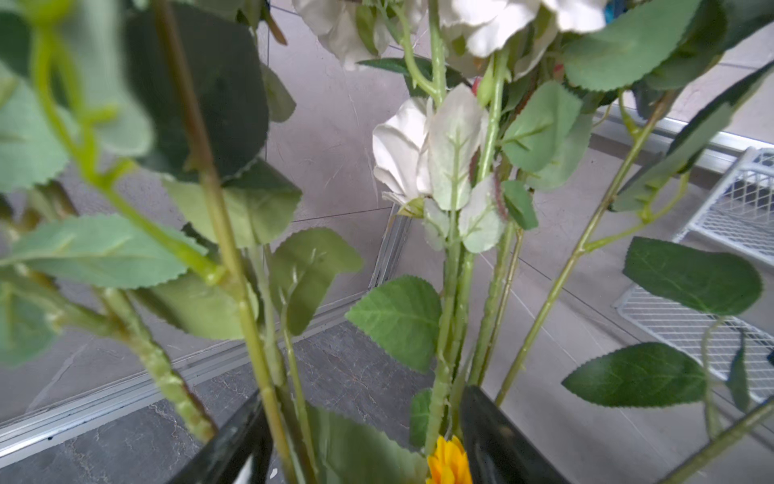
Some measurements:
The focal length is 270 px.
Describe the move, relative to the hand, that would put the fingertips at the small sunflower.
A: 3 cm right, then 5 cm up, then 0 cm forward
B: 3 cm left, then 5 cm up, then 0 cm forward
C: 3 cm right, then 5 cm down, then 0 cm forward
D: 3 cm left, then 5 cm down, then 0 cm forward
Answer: C
